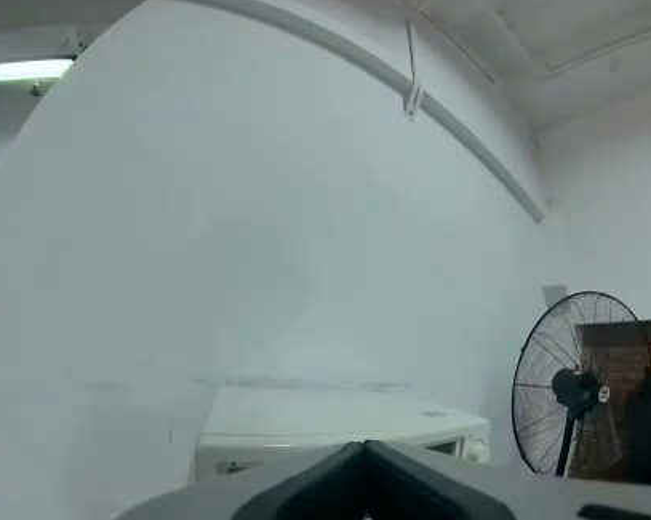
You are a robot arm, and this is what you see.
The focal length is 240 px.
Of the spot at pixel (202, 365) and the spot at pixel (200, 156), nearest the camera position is the spot at pixel (202, 365).
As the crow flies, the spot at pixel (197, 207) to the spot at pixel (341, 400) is 47 cm.
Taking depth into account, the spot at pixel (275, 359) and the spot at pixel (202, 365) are 14 cm apart.
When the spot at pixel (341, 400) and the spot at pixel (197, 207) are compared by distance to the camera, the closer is the spot at pixel (341, 400).
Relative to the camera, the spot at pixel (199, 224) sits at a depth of 46 cm.
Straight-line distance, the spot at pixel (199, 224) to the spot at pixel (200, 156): 16 cm.
